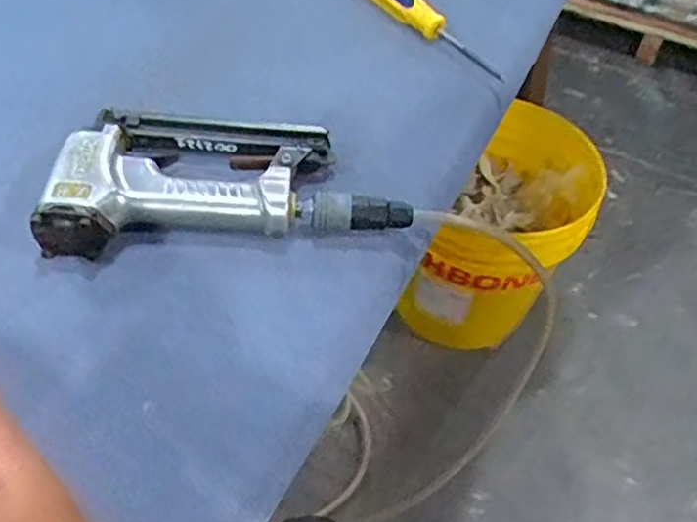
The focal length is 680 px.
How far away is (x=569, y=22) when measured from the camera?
1.605 metres

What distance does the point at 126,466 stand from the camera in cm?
37.0

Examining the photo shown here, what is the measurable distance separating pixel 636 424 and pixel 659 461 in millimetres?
72

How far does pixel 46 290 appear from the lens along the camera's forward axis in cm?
43.5

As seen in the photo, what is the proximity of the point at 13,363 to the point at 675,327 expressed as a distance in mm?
1233

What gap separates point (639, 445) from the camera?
115.4 centimetres

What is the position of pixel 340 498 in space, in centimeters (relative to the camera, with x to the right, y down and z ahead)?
(-1.3, 37.7, 109.0)

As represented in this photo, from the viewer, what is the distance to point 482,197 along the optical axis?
118.4 cm

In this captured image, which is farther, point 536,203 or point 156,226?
point 536,203

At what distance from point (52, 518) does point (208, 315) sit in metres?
0.302

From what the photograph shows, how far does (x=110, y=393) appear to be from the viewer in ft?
1.306

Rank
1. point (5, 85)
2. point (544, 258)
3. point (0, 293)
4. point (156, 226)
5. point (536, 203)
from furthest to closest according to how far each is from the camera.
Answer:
point (536, 203) → point (544, 258) → point (5, 85) → point (156, 226) → point (0, 293)

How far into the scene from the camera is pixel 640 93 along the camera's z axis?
1.689 meters

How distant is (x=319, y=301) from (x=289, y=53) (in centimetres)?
26.9

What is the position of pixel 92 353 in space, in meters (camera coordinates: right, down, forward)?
(-0.158, 0.057, 0.414)

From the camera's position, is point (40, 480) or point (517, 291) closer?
point (40, 480)

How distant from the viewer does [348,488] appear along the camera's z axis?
3.604 ft

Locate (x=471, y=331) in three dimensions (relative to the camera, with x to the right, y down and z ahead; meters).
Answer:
(0.222, 0.128, 1.243)

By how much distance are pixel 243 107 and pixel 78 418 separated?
29.5 centimetres

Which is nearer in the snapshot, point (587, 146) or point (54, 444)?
point (54, 444)

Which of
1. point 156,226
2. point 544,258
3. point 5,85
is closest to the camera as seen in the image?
point 156,226

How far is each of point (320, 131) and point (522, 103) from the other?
0.615m

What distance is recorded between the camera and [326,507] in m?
1.074
